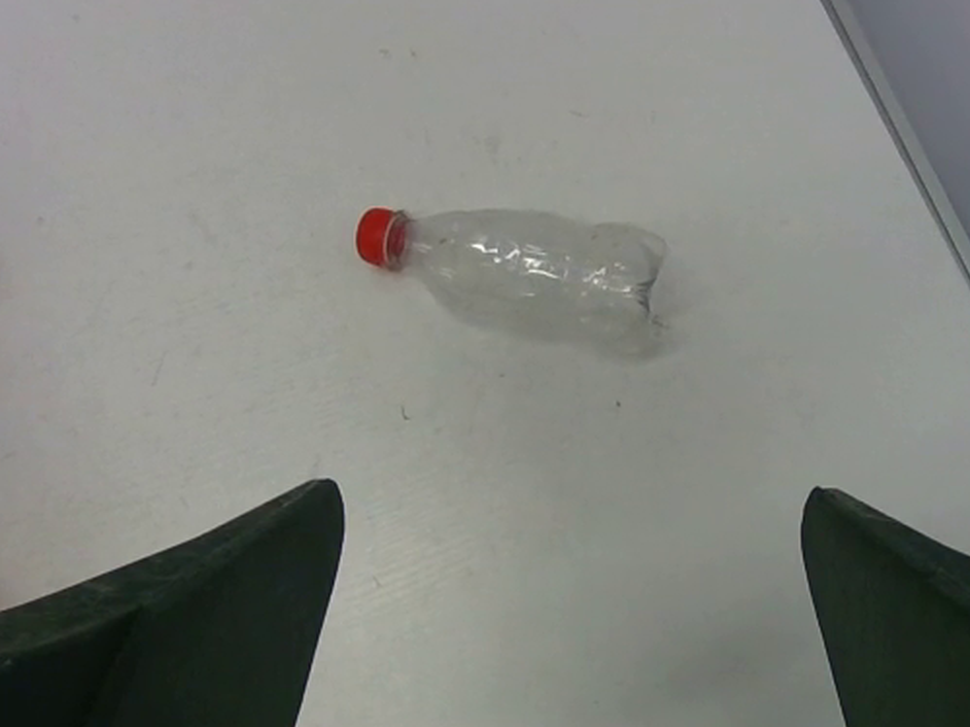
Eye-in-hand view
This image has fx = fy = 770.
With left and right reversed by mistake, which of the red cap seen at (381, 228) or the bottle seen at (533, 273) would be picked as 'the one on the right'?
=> the red cap
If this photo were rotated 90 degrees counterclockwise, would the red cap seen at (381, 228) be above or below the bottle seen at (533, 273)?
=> below
